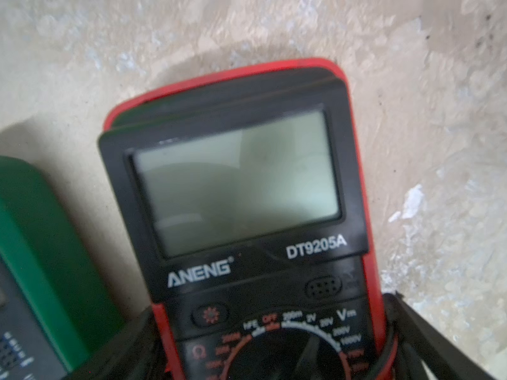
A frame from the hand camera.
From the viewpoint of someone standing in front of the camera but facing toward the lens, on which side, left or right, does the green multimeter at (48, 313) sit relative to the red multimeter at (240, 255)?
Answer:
right
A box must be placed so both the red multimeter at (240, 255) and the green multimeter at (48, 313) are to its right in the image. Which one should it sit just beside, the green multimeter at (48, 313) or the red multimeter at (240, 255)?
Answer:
the green multimeter
